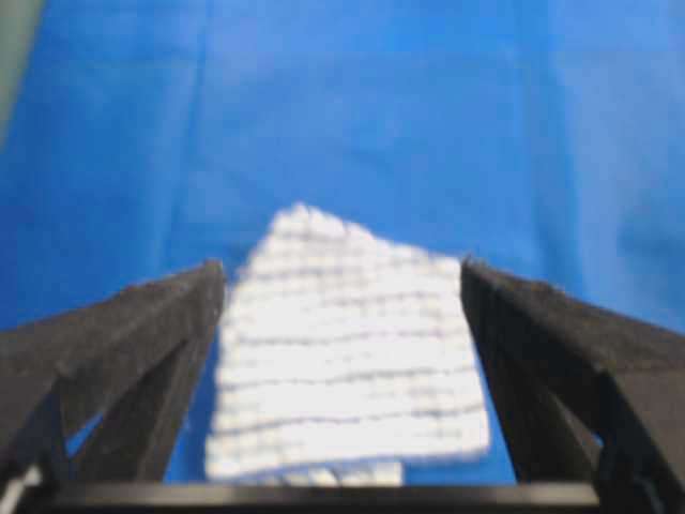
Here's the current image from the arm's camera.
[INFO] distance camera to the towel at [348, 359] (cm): 44.3
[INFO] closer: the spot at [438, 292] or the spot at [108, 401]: spot at [108, 401]
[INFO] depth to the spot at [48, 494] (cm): 8.8
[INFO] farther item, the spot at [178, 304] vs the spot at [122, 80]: spot at [122, 80]
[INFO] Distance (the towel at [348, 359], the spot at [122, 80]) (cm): 32.3
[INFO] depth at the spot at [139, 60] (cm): 59.5
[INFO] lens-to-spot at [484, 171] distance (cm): 51.9
